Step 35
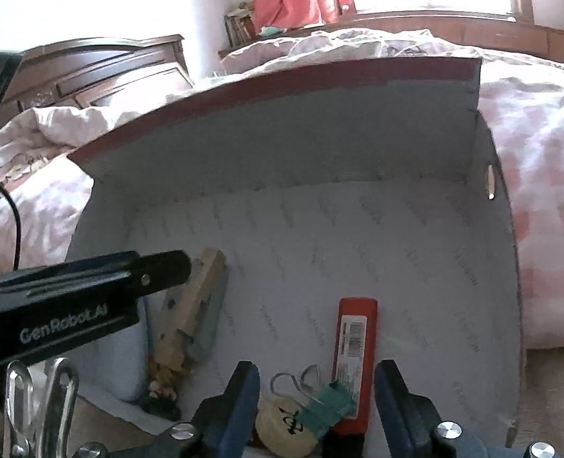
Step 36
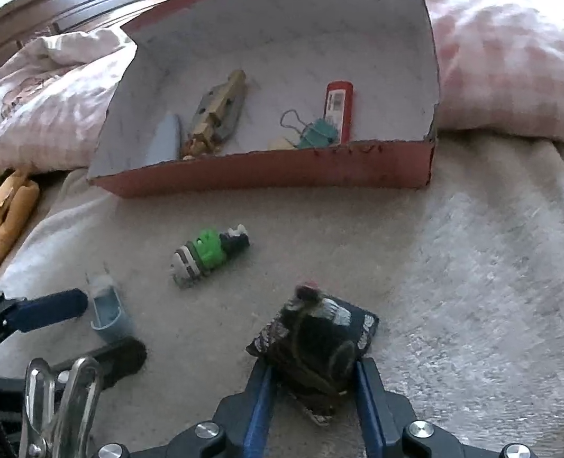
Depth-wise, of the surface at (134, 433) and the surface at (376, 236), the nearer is the surface at (134, 433).
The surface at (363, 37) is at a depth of 24.9 cm.
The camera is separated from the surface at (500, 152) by 19.2 cm.
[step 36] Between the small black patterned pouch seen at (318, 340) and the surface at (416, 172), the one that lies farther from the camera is the surface at (416, 172).
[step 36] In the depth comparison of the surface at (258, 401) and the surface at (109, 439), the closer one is the surface at (258, 401).
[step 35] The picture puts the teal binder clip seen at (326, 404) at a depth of 12.6 cm.
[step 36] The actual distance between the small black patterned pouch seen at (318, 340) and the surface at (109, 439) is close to 11.9 cm.
